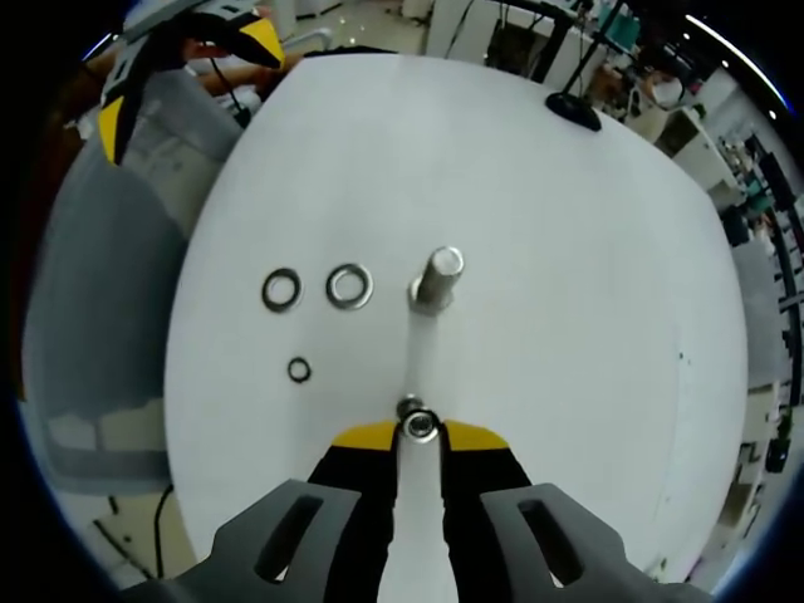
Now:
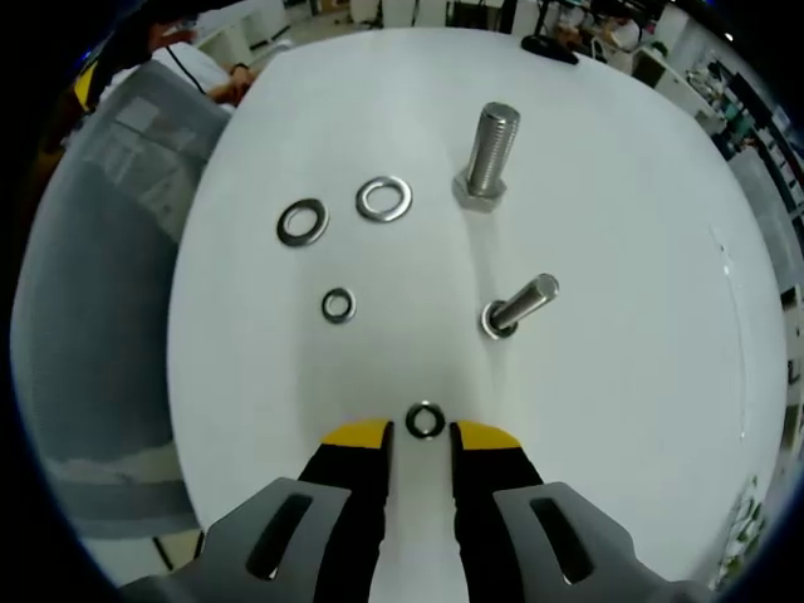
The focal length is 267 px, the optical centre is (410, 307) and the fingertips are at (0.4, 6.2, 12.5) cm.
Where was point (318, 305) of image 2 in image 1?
[285, 366]
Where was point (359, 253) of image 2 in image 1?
[322, 332]
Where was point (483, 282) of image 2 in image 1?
[409, 379]
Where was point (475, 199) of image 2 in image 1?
[423, 306]
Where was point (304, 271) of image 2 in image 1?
[278, 335]
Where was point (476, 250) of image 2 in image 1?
[412, 350]
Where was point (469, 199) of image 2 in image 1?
[417, 305]
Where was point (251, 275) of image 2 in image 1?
[238, 325]
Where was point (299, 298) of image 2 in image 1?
[272, 356]
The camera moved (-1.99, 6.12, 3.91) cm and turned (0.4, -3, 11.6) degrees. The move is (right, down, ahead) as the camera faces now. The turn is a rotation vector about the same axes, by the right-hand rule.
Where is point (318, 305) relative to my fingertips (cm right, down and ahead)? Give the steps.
In image 1: (285, 366)
Lens distortion: too large to triangulate
Depth ≈ 13.9 cm
Right of the camera ≈ -5.0 cm
Down from the camera ≈ -0.1 cm
Offset = (right, down, depth) - fingertips = (-5.0, -0.1, 13.9) - (0.4, 6.2, 12.5) = (-5.4, -6.3, 1.4) cm
Between the fingers? no
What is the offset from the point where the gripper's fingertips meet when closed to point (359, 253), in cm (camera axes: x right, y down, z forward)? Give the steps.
In image 1: (322, 332)
Lens distortion: small
Corrected for the turn = (322, 332) rotated by (-0.4, 3, -11.6) degrees = (344, 349)
Parallax in y = 349 - 253 = 96 px
Pixels from centre = 349 - 307 = 42 px
Depth = (focal length × move down - pixels from centre × move ahead) / parallax = (267 × 6.12 - 42 × 3.91) / 96 = (1634.04 - 164.22) / 96 = 1469.82 / 96 = 15.3 cm
Right of the camera = (x - centre x) × depth / focal length = (359 - 410) × 15.3 / 267 = -2.9 cm
Down from the camera = (y - centre y) × depth / focal length = (253 - 307) × 15.3 / 267 = -3.1 cm
Offset = (right, down, depth) - fingertips = (-2.9, -3.1, 15.3) - (0.4, 6.2, 12.5) = (-3.3, -9.3, 2.8) cm
Between the fingers? no
